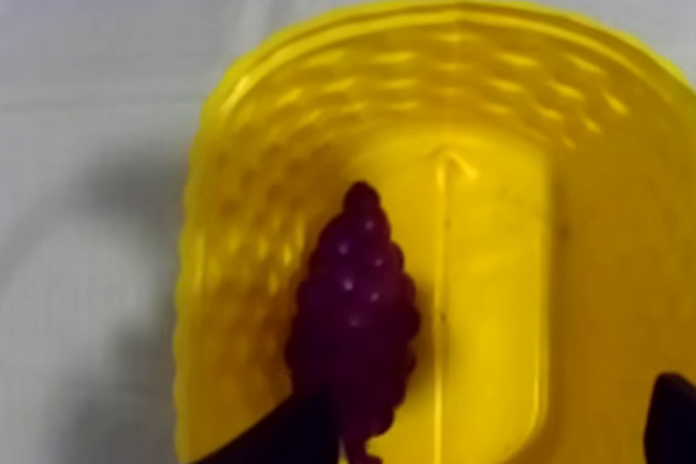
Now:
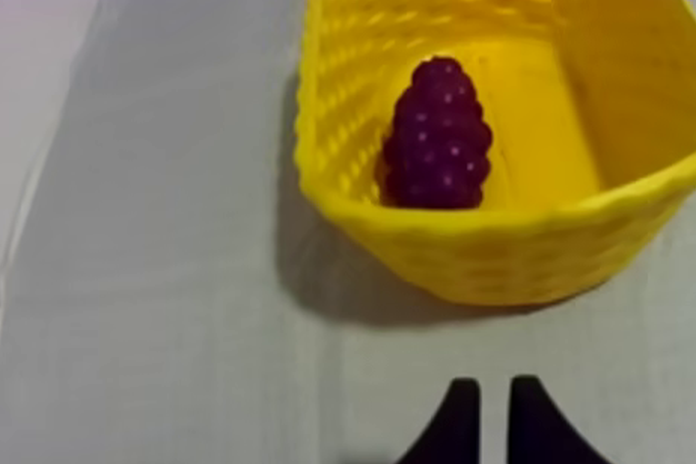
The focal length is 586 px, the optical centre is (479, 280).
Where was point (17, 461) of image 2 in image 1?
out of view
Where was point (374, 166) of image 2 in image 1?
[287, 345]
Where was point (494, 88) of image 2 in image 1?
[456, 214]
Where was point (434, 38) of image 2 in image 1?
[393, 121]
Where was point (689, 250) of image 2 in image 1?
out of view
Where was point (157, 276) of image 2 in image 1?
[66, 375]
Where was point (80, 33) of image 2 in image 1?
out of view
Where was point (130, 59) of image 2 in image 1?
[33, 29]
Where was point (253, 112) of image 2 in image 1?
[162, 173]
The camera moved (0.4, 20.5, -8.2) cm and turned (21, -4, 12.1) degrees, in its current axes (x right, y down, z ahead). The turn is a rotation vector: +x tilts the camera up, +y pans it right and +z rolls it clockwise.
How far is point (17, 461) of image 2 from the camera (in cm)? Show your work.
Match in image 1: out of view, so can't triangulate
Depth: about 27.7 cm
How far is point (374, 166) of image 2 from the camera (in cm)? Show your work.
Match in image 1: (287, 345)
Lens distortion: too large to triangulate
Depth: about 32.1 cm
